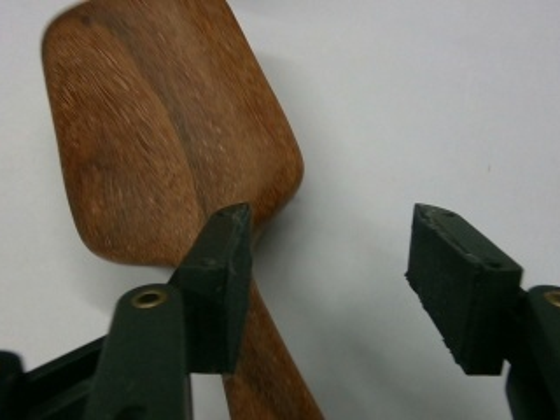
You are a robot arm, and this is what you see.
- the brown wooden paddle hairbrush at pixel (165, 130) distance to camera: 13.1 cm
- distance camera to the surface at (39, 196): 17.9 cm
- depth to the surface at (357, 109): 18.5 cm
- Euclidean distance the surface at (39, 196) to the brown wooden paddle hairbrush at pixel (165, 130): 8.8 cm
- camera-nearest of the surface at (219, 380) and the surface at (209, 240): The surface at (209, 240)
- the surface at (161, 46) distance from lens: 14.7 cm
